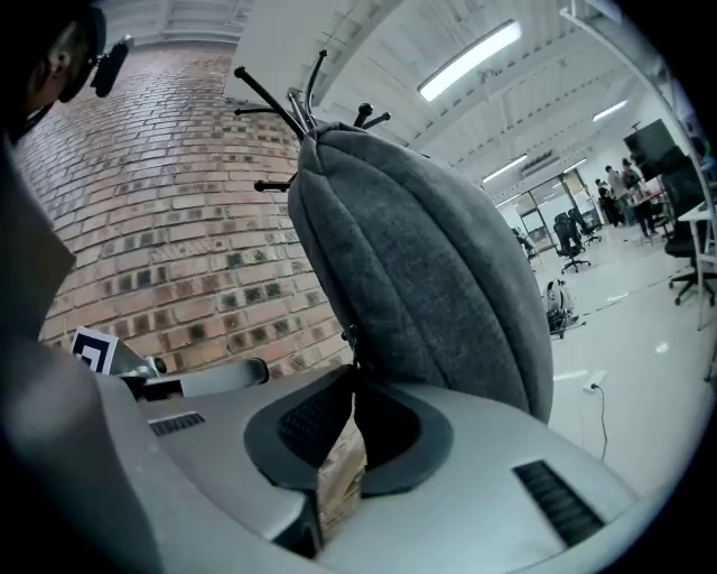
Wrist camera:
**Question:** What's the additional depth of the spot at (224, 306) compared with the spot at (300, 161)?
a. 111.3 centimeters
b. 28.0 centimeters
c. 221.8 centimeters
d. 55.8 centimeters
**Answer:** b.

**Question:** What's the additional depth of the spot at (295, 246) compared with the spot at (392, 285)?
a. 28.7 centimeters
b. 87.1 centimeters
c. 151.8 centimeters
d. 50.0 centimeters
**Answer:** d.

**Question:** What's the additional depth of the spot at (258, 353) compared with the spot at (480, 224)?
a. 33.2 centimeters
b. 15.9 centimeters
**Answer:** a.

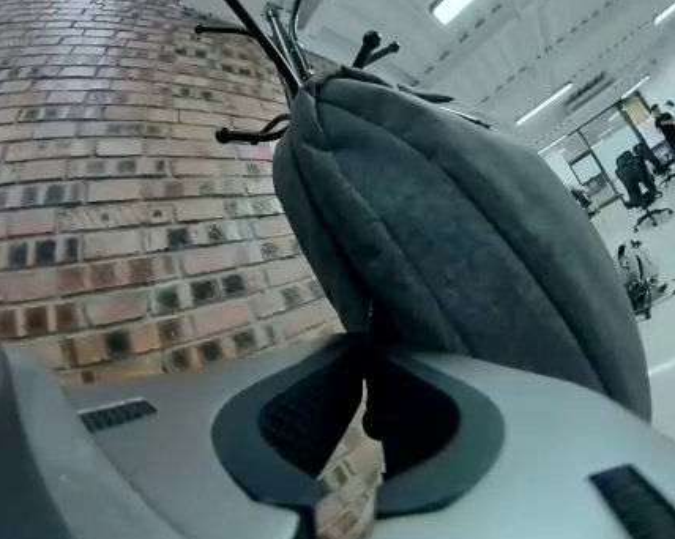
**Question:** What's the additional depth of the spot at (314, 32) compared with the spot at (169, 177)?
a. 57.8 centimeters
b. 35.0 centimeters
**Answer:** a.

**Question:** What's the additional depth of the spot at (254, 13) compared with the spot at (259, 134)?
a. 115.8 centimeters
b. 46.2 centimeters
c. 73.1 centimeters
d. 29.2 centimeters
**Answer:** b.

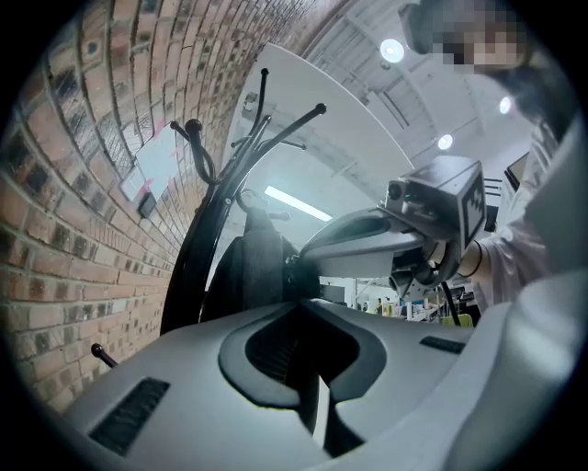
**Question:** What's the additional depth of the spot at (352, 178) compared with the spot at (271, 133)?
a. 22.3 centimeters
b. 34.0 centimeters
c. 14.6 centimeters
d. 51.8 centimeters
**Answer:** d.

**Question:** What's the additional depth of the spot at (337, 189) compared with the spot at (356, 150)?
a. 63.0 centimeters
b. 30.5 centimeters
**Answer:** a.

